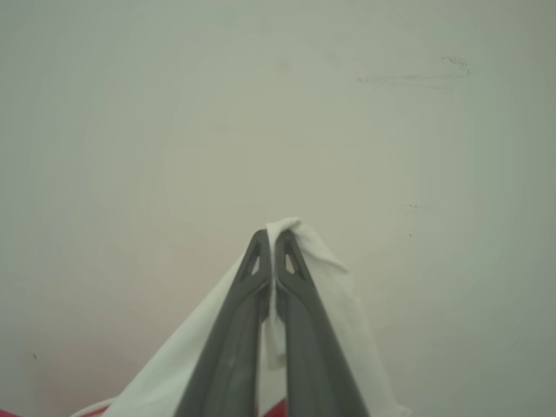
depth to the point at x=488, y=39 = 23.9 cm
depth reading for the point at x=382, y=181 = 25.0 cm
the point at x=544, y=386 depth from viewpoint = 22.8 cm
